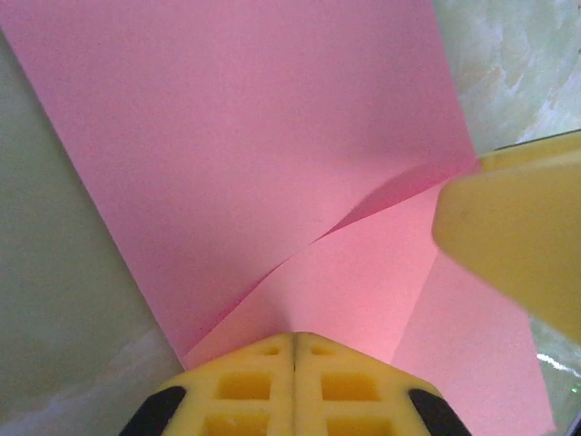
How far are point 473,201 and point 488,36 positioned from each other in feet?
0.28

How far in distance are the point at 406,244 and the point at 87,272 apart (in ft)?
0.29

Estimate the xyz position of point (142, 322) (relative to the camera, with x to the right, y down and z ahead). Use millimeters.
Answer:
(-30, 21, 72)

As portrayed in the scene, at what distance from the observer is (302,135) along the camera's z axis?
85 mm

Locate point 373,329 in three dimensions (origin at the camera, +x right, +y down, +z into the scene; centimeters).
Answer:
(2.6, 3.5, 11.1)

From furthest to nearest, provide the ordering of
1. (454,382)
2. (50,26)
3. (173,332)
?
(454,382) > (173,332) > (50,26)

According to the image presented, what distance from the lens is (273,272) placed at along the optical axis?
8.7 cm

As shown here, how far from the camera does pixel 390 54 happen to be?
0.316ft

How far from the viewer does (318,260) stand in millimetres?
94

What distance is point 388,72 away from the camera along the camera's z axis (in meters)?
0.10

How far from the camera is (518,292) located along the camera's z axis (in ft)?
0.20

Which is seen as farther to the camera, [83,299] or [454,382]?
[454,382]

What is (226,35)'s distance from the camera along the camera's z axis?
0.07 meters

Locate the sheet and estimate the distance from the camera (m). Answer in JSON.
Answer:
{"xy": [272, 136], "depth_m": 0.081}

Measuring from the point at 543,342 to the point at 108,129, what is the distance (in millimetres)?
244

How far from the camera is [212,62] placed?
0.07 m
